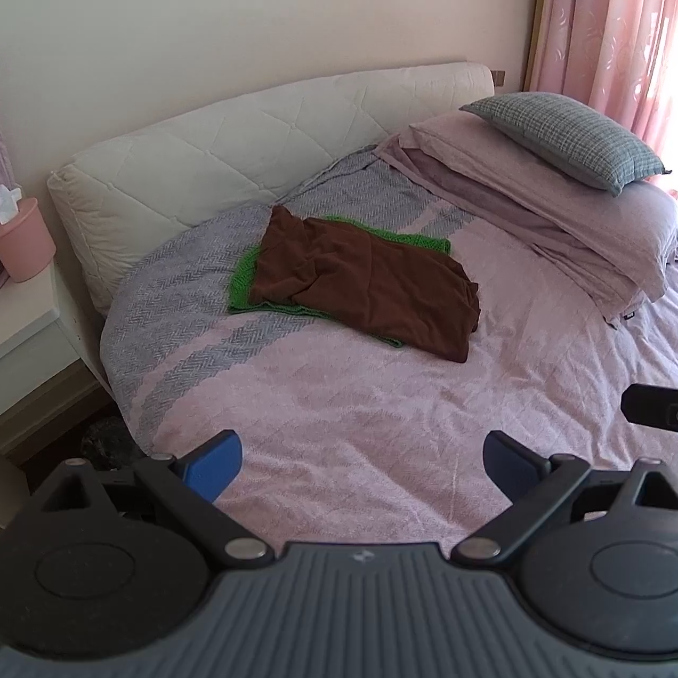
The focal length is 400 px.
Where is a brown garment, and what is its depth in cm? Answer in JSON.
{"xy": [411, 294], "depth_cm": 67.1}
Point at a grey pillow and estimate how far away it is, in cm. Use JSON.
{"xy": [571, 136], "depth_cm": 65.6}
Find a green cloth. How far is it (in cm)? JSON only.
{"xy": [245, 270], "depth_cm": 70.8}
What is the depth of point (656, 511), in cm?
6.0
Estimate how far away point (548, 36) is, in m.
1.279
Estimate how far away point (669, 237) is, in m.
0.641
